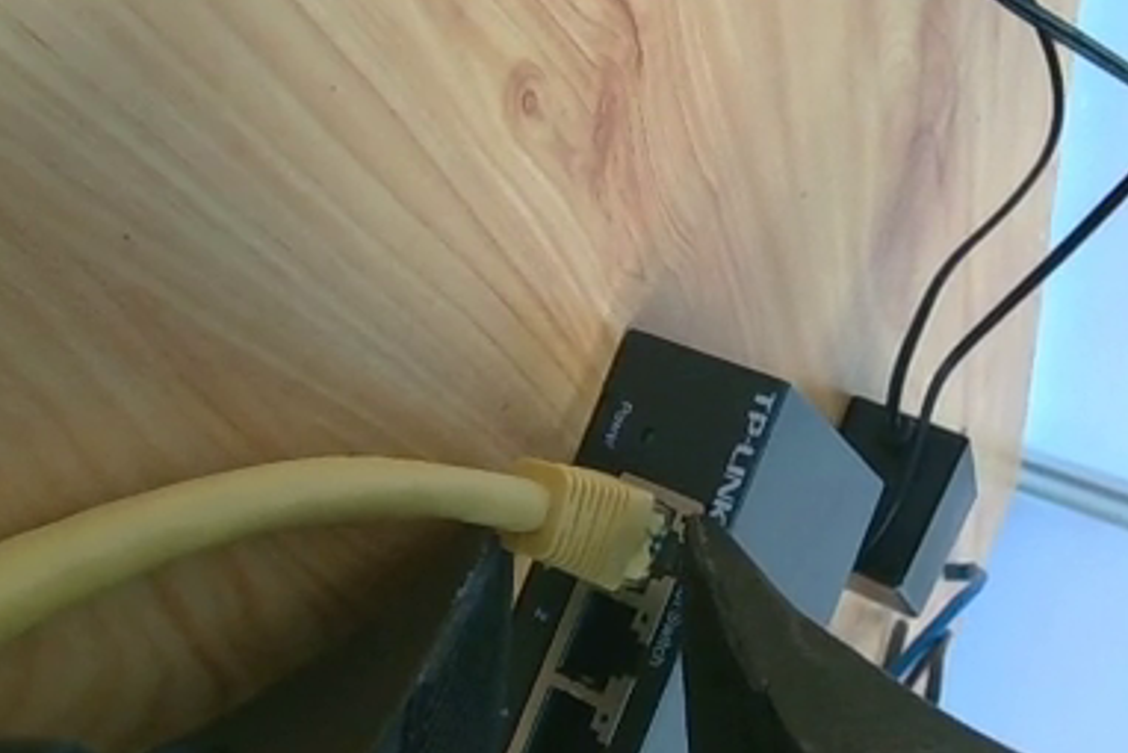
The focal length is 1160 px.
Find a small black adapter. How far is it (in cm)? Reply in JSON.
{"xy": [916, 527], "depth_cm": 29.2}
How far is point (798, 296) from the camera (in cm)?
23.7
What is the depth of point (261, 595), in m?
0.11
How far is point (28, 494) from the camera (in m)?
0.08
